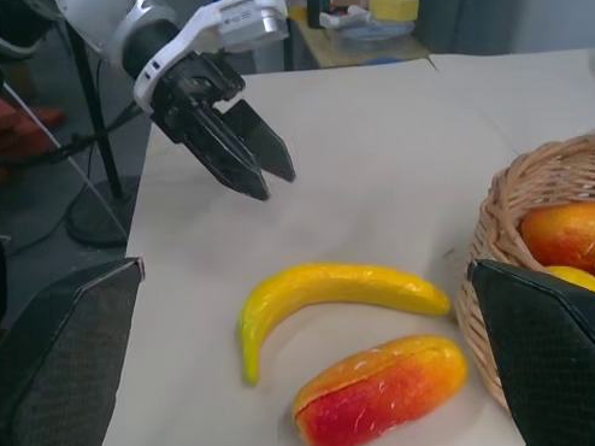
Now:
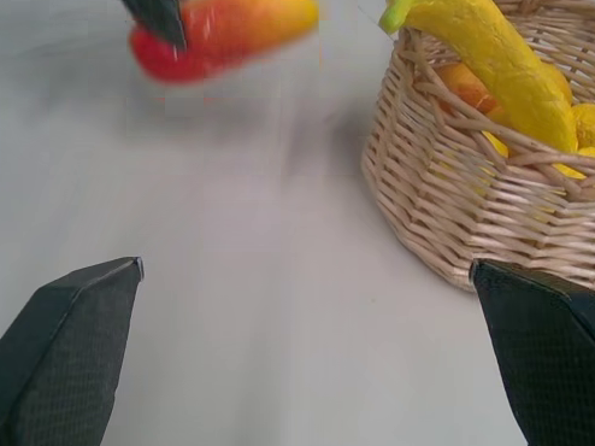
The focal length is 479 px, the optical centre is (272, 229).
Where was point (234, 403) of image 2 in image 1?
out of view
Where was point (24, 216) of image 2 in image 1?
[154, 320]
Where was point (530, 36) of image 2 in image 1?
out of view
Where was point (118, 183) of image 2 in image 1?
[230, 299]
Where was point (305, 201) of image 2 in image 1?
[392, 333]
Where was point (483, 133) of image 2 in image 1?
hidden
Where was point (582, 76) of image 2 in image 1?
out of view
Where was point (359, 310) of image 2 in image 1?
out of view
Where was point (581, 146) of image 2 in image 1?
out of view
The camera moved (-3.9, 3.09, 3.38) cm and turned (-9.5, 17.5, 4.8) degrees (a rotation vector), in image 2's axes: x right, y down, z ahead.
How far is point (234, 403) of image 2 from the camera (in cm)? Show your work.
Match in image 1: out of view, so can't triangulate
Estimated depth ≈ 22.7 cm
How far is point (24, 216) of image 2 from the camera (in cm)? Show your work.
Match in image 1: (154, 320)
Lens distortion: small
With the camera's turn undone = (154, 320) rotated by (9.5, -17.5, -4.8) degrees = (-9, 263)
Parallax in y = 263 - 216 = 47 px
Pixels from centre = 263 - 229 = 34 px
Depth = (focal length * move down - pixels from centre * move ahead) / parallax = (479 * 3.09 - 34 * 3.38) / 47 = (1480.11 - 114.92) / 47 = 1365.19 / 47 = 29.0 cm
